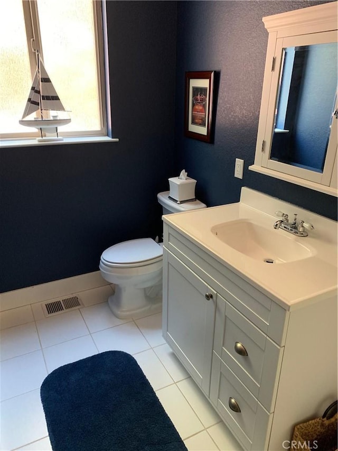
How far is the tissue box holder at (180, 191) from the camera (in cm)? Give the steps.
Edge pixels: (169, 190), (195, 189)
Real span ≈ 18.3 cm
Span in the image = √((195 - 169)² + (190 - 189)²) = 26 px
Focal length ≈ 340 px
Distance from the camera = focal length × real span / span in the image = 340 × 18.3 / 26 = 239.3 cm
